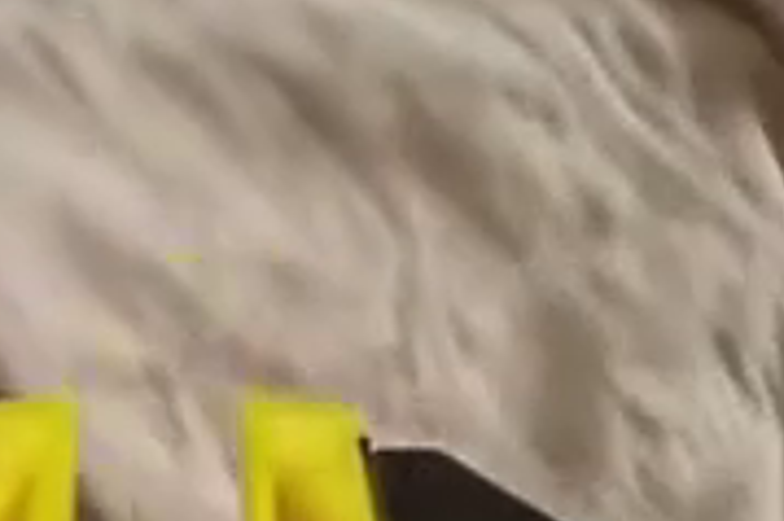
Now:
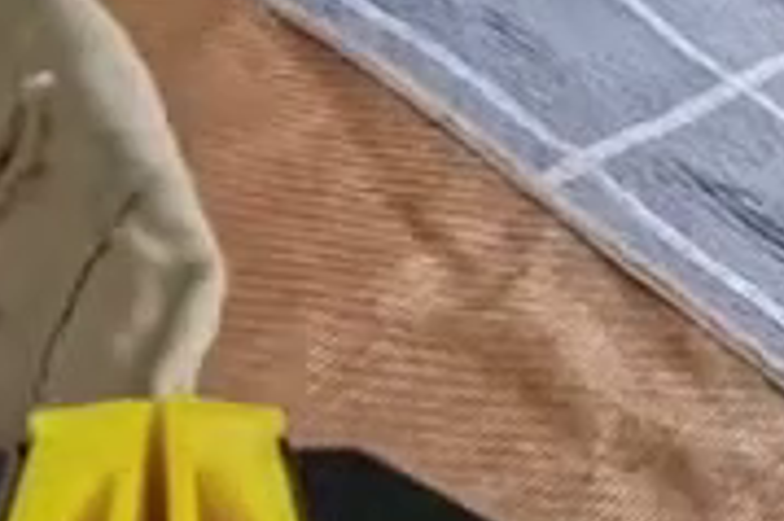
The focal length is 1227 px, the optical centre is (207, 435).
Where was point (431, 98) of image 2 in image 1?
out of view
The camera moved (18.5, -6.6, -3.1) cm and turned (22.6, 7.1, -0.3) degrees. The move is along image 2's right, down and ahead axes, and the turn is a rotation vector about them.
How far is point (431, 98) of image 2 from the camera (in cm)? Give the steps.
Match in image 1: out of view, so can't triangulate
Depth ≈ 56.5 cm
